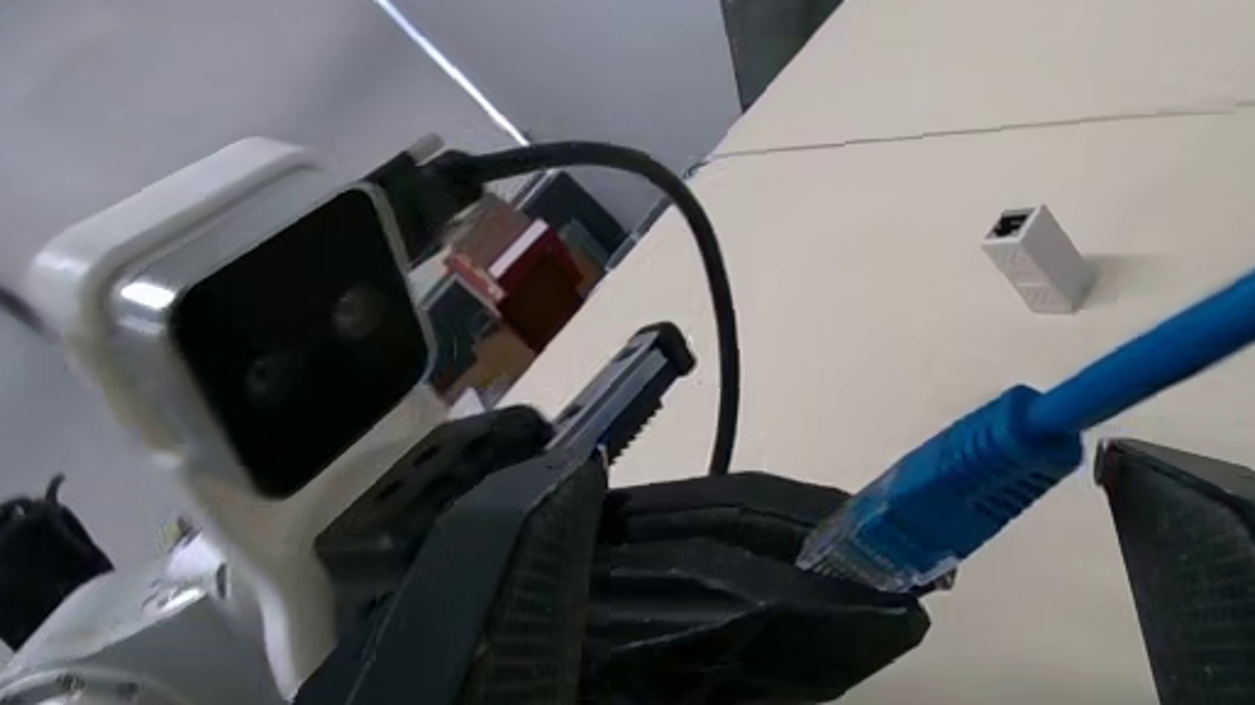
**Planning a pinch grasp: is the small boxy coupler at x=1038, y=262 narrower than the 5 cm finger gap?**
yes

